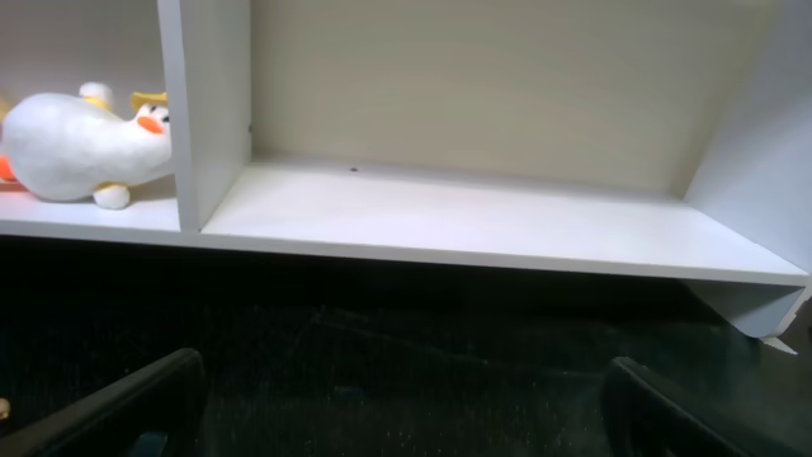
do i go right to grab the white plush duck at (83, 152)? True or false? false
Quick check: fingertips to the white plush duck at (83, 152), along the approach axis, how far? Close to 20.6 cm.
